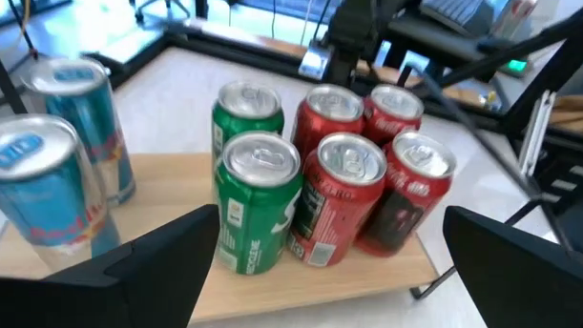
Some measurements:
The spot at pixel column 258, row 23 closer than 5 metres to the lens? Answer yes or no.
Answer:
Yes
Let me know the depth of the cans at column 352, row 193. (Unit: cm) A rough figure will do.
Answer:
22 centimetres
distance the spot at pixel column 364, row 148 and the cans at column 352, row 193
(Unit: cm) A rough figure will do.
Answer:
4 centimetres
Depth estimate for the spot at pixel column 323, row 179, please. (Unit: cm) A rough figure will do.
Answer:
22 centimetres
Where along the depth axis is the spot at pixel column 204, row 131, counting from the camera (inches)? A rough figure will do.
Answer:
19 inches
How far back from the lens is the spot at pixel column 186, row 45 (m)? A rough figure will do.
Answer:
0.65 metres
